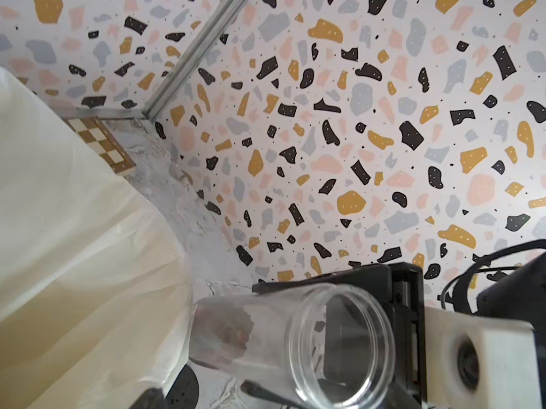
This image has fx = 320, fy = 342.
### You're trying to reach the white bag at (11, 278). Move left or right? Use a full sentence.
The lateral correction needed for the white bag at (11, 278) is to the left.

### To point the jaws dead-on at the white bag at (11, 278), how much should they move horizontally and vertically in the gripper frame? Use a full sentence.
The alignment correction needed for the white bag at (11, 278) in the gripper frame is 21.6 cm to the left and 6.6 cm down.

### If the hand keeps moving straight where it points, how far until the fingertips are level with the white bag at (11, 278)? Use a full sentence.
Along where the gripper points, the separation between its tips and the white bag at (11, 278) is 14.8 cm.

